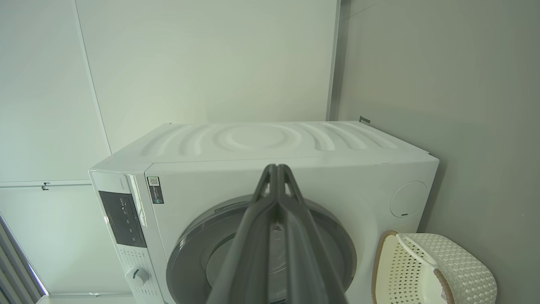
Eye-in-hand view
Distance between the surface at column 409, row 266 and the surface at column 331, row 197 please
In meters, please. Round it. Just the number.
0.33

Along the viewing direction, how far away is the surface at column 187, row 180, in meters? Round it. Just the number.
0.42

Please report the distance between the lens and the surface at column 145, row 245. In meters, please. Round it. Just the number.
0.46

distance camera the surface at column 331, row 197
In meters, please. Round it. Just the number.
0.47

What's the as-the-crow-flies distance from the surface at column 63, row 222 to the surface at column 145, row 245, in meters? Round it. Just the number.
0.94

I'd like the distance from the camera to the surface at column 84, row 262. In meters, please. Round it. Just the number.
1.09

